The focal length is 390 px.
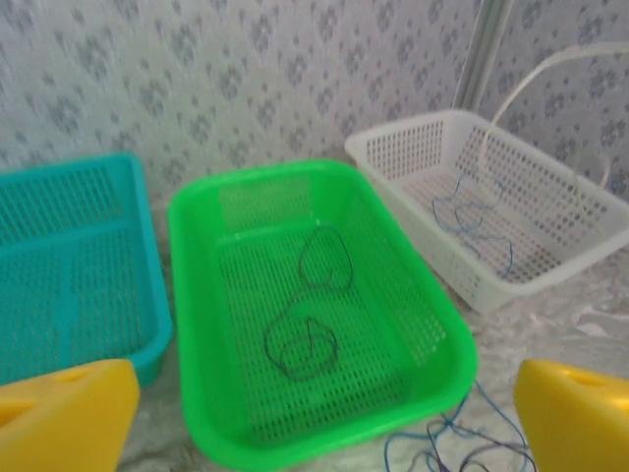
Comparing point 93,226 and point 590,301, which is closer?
point 590,301

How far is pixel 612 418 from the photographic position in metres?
0.064

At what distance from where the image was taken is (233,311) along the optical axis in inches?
19.03

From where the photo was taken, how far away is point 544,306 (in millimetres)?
510

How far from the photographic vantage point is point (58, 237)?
55.8 centimetres

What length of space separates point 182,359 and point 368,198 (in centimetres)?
29.5

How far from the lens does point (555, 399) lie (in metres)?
0.079

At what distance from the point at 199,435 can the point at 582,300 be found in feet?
1.665

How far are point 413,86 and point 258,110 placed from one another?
343mm

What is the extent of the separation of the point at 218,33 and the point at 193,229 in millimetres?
282

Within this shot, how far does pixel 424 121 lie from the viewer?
655 mm

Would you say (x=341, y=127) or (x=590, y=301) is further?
(x=341, y=127)

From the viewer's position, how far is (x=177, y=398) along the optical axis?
0.408m

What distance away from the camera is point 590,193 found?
0.527 metres

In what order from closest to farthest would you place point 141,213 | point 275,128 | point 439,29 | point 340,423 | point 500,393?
1. point 340,423
2. point 500,393
3. point 141,213
4. point 275,128
5. point 439,29

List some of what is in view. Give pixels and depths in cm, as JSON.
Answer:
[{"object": "white basket", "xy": [423, 231], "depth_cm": 49.6}]

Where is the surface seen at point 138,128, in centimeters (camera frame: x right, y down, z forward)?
(-26.8, -16.0, 56.7)

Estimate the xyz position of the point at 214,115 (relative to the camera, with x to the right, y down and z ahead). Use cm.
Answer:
(-16.8, -19.4, 61.6)
